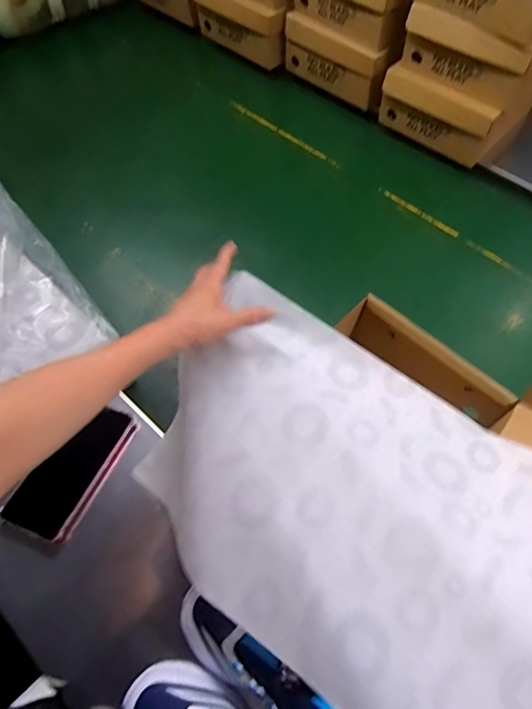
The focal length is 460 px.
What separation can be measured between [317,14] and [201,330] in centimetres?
83.6

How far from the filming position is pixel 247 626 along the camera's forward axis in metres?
0.41

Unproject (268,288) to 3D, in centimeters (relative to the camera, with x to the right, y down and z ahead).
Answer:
(0.6, -8.2, 55.6)

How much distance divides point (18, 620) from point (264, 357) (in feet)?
1.36

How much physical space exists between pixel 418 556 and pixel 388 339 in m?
0.30

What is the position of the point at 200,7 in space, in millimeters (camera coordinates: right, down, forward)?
(-154, -838, 1074)

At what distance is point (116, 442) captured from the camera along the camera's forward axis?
0.61m

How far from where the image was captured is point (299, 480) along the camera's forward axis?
44.5cm

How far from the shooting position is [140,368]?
1.522 feet

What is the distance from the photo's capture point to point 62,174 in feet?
3.21

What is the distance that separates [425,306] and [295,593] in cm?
58.1

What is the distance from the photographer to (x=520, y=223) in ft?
2.83

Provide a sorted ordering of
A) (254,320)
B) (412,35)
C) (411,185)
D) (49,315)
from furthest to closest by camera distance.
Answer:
(411,185)
(412,35)
(49,315)
(254,320)

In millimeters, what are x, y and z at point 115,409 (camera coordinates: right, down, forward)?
(-188, 68, 617)

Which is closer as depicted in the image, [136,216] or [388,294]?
[388,294]

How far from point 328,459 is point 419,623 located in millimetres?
151

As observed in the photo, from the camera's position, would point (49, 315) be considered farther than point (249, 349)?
Yes

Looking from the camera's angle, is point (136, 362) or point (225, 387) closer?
point (136, 362)

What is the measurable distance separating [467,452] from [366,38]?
84.0 centimetres

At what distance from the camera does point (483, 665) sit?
1.130ft

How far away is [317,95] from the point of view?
1067 millimetres

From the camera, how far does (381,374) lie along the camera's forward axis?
0.52m

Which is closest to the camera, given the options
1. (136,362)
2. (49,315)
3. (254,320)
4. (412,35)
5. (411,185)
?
(136,362)
